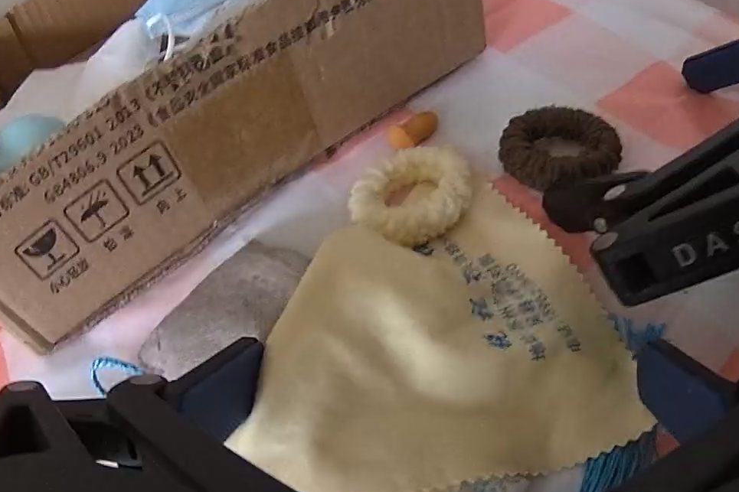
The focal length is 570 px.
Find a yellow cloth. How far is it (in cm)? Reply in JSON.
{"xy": [429, 330], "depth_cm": 14.1}
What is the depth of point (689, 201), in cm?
13.3
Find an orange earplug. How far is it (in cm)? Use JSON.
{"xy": [412, 131], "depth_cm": 23.8}
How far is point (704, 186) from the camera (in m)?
0.131
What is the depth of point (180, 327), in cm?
17.0
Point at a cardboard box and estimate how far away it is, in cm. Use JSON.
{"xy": [246, 124], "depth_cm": 20.2}
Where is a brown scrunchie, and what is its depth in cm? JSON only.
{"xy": [560, 147], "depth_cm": 22.6}
